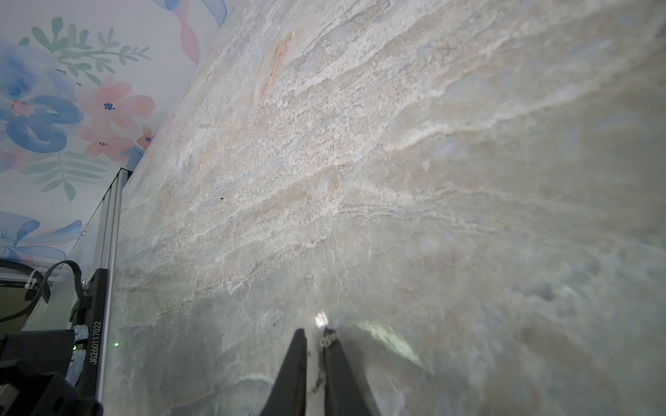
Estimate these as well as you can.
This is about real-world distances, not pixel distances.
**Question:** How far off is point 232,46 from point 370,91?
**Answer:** 231mm

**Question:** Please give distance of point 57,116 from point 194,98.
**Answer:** 249mm

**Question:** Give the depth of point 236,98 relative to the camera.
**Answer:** 232mm

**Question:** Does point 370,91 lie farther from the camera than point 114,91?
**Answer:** no

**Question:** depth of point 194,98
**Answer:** 307mm

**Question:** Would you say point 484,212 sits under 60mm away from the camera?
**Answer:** no

